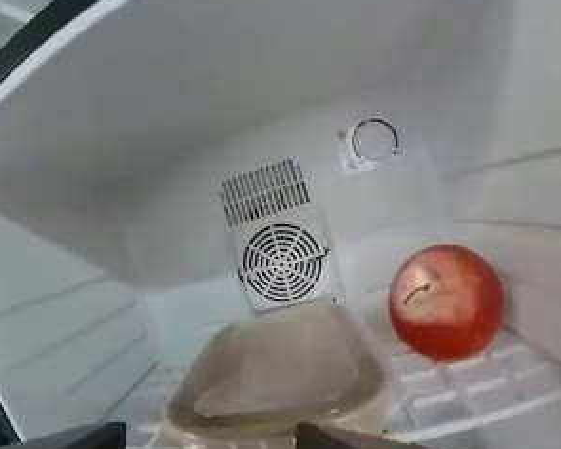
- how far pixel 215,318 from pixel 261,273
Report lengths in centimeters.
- approximately 7.7 cm
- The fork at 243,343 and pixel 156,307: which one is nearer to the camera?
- I don't see the fork anywhere in the frame.
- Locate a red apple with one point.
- 445,301
